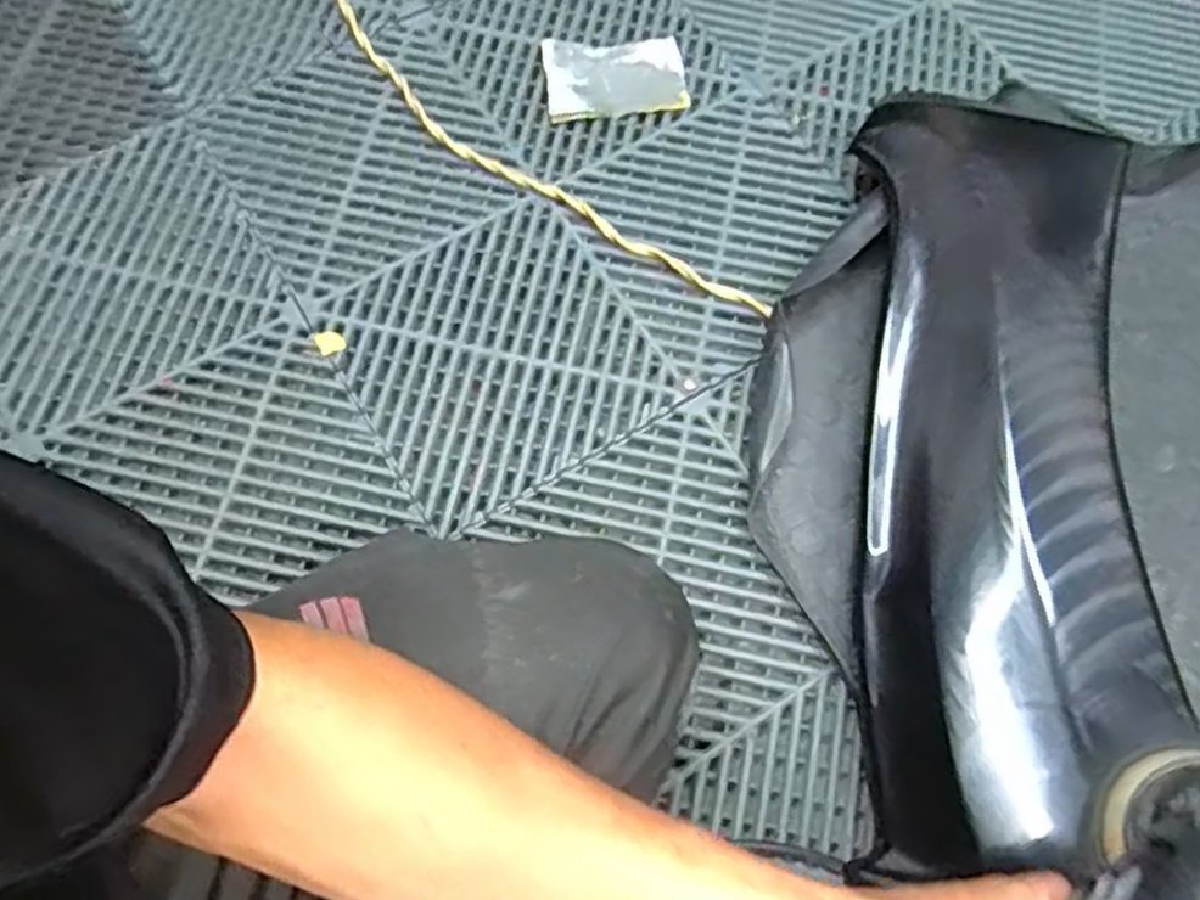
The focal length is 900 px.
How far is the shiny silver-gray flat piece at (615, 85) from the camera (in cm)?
72.3
